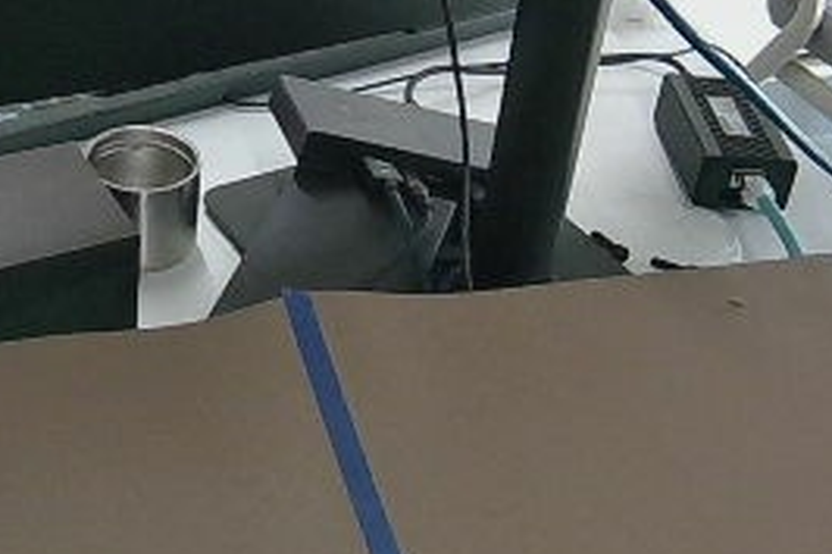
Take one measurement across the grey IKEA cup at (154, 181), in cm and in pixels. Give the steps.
True size ≈ 7.1 cm
Opposite edges: (126, 125), (189, 251)
Size in pixels = √((189 - 126)² + (251 - 125)²) = 141 px
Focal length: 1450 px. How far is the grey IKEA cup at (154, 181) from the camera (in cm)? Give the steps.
Distance = focal length × true size / size in pixels = 1450 × 7.1 / 141 = 73.0 cm
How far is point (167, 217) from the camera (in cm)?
68.8
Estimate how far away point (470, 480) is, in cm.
48.1
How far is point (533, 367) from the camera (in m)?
0.531
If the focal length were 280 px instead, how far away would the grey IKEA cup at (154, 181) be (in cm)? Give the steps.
Distance = focal length × true size / size in pixels = 280 × 7.1 / 141 = 14.1 cm
